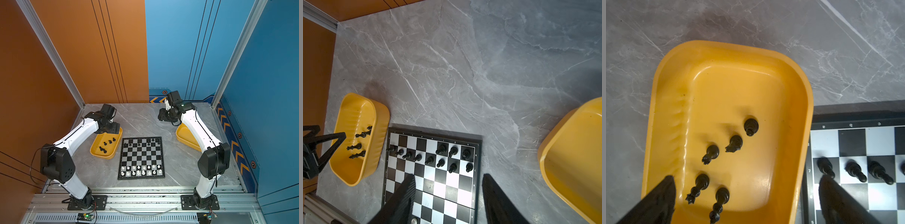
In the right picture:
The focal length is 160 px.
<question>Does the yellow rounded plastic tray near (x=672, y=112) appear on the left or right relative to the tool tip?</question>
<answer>left</answer>
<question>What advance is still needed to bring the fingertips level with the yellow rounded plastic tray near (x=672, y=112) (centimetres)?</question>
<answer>10.8 centimetres</answer>
